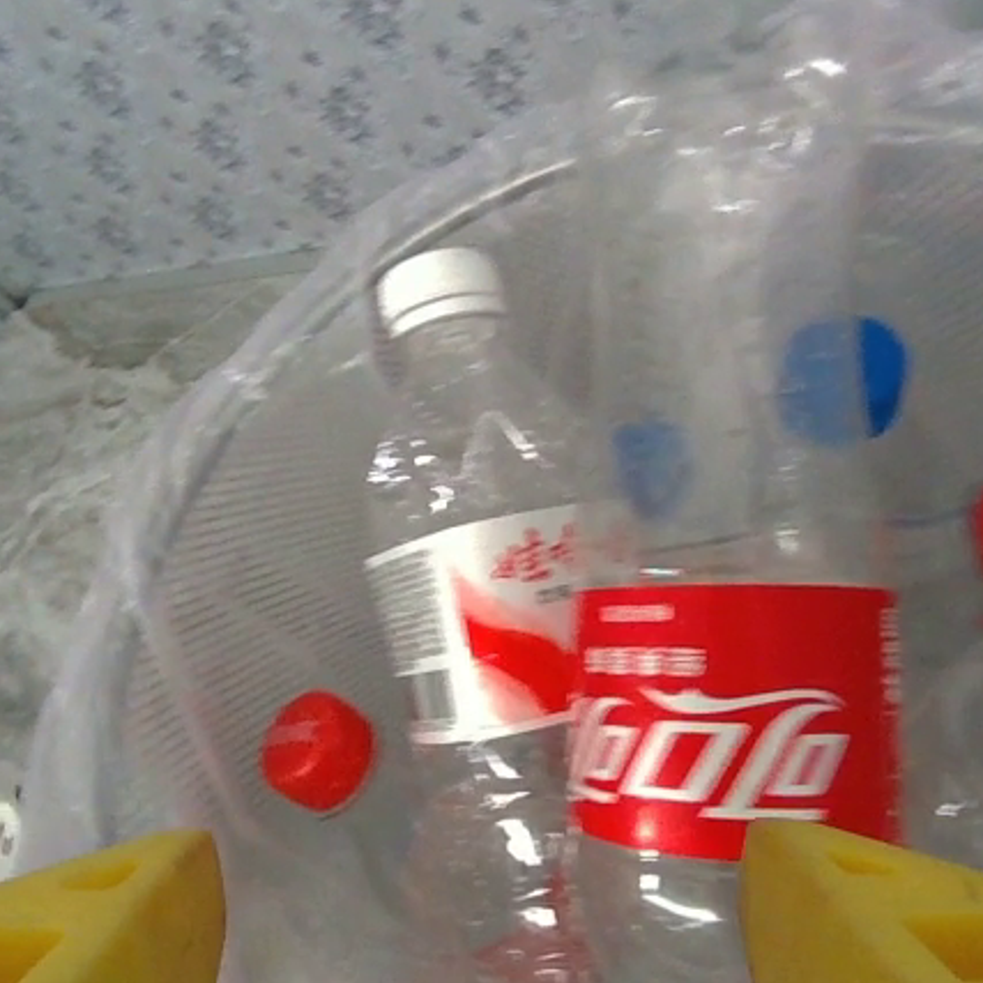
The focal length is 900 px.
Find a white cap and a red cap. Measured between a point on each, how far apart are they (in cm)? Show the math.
White cap: at (447, 284), depth ≈ 22.8 cm
Red cap: at (318, 740), depth ≈ 23.4 cm
Offset across the image ≈ 12.2 cm
Depth offset = 23.4 - 22.8 = 0.6 cm
Distance = √(offset across the image² + depth offset²) = √(12.2² + 0.6²) = 12.2 cm
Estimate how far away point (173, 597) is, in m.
0.23
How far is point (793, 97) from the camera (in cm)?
19.9
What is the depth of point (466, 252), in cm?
23.2
